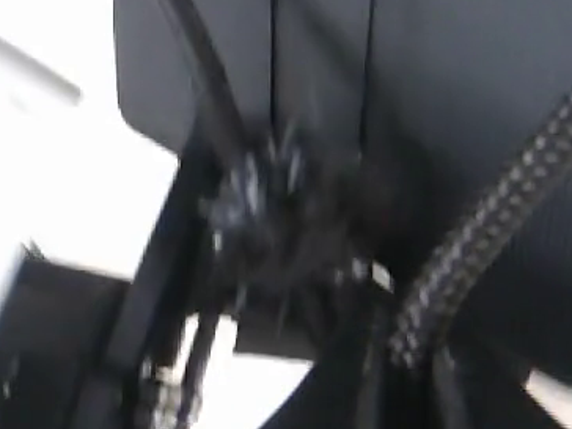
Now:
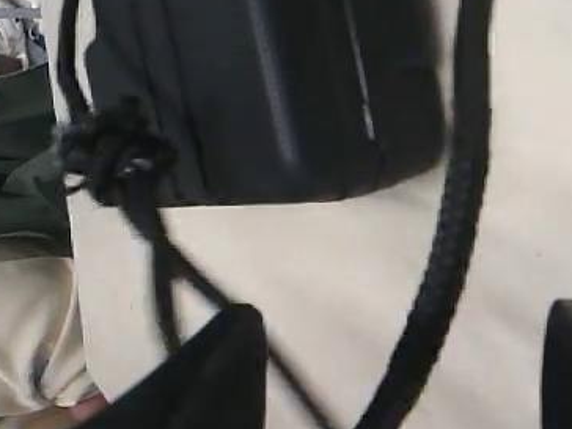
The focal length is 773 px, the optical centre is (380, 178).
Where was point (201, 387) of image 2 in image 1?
on the gripper
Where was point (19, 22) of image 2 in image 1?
out of view
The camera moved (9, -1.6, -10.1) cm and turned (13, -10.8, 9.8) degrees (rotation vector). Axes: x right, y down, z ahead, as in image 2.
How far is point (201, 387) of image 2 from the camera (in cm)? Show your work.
Same point in image 1: it moves with the camera, so can't triangulate
Depth by eye ≈ 8.9 cm
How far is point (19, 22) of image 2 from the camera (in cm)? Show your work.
Same point in image 1: out of view, so can't triangulate
Depth by eye ≈ 366.1 cm
